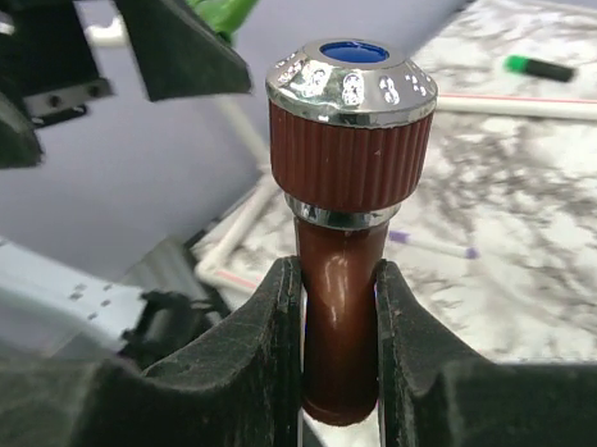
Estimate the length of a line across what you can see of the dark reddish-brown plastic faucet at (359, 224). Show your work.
True span ≈ 8.7 cm
Edges: (348, 41), (371, 411)
Span in pixels = √((371 − 348)² + (411 − 41)²) = 371 px
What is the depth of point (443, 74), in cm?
84.1
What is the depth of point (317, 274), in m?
0.122
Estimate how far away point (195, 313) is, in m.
0.589
